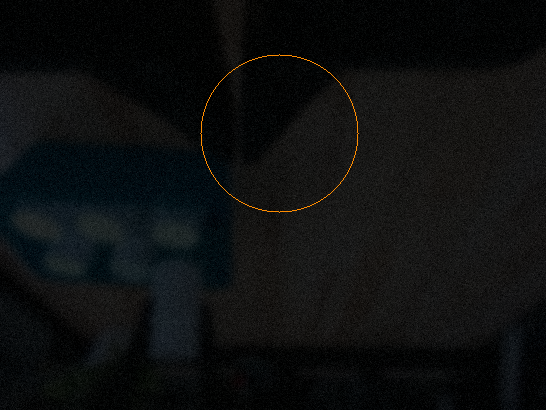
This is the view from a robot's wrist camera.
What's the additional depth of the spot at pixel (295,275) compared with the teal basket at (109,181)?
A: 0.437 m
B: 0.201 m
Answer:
B
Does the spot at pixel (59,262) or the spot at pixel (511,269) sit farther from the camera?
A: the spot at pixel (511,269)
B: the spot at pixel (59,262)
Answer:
A
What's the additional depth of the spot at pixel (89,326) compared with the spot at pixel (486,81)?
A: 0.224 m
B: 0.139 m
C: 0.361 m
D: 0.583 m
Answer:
C
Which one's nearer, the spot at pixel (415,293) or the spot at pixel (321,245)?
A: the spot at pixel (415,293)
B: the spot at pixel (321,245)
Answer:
B
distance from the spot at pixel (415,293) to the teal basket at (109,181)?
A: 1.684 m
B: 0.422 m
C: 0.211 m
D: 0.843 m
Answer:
B
